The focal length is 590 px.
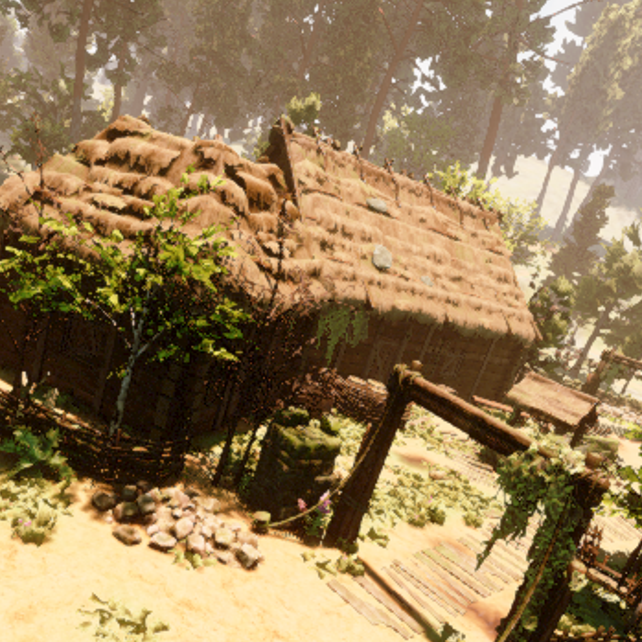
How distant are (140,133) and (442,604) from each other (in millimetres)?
12063

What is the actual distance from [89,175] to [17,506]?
7998 mm

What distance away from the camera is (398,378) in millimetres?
10341

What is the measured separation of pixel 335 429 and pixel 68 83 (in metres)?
46.8

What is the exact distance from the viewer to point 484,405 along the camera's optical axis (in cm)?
2599

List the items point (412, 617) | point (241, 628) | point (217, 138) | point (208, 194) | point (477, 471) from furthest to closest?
1. point (477, 471)
2. point (217, 138)
3. point (208, 194)
4. point (412, 617)
5. point (241, 628)

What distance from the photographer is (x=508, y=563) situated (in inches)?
487

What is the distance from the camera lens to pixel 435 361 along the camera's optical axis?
2309 centimetres

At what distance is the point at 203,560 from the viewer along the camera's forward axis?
29.3 feet

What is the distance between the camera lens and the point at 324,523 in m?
10.5

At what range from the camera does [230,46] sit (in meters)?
57.9

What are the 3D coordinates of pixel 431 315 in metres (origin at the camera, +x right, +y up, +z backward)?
(3.88, 0.08, -21.69)

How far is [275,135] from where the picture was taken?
67.3ft

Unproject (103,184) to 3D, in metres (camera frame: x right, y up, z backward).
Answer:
(-4.95, 3.02, -13.40)

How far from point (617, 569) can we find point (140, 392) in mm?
11629

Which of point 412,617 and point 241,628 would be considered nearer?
point 241,628

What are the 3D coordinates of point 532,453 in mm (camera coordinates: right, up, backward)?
(2902, -1875, -8262)

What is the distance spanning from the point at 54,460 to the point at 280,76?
5166 cm

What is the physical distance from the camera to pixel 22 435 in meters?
10.2

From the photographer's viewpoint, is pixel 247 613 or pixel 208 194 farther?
pixel 208 194

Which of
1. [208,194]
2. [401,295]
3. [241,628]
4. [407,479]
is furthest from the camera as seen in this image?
[401,295]

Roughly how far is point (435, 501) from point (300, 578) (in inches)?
190

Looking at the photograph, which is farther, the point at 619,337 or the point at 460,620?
the point at 619,337
